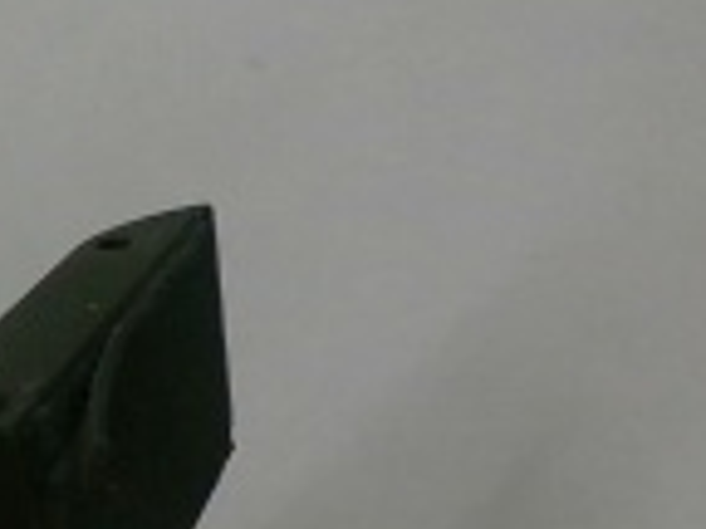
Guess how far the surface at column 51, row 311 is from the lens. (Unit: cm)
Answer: The depth is 8.4 cm.
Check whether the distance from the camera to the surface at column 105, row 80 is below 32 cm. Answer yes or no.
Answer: Yes
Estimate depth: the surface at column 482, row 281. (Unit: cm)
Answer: Somewhere near 19.9 cm.
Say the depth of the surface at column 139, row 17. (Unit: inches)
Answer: 9.3 in from the camera.
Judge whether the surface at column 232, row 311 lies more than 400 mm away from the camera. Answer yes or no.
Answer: No
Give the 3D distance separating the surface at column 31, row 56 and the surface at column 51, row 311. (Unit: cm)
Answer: The distance is about 15.8 cm.
